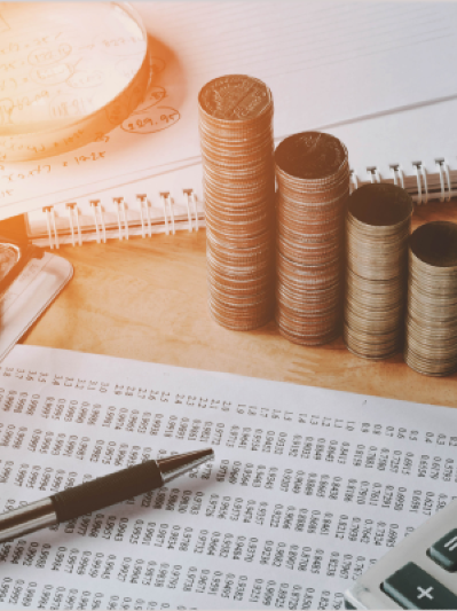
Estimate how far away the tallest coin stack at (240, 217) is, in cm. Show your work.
Endpoints: (233, 74), (243, 330)
True size ≈ 8.5 cm
Apparent size = √((243 - 233)² + (330 - 74)²) = 256 px
Focal length ≈ 2140 px
Distance = focal length · true size / apparent size = 2140 · 8.5 / 256 = 71.1 cm
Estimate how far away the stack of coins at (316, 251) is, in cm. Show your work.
Endpoints: (311, 131), (311, 345)
True size ≈ 7.0 cm
Apparent size = 345 - 131 = 214 px
Distance = focal length · true size / apparent size = 2140 · 7.0 / 214 = 70.0 cm
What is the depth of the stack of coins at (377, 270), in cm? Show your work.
Endpoints: (380, 183), (375, 358)
True size ≈ 5.8 cm
Apparent size = √((380 - 375)² + (358 - 183)²) = 175 px
Distance = focal length · true size / apparent size = 2140 · 5.8 / 175 = 70.9 cm
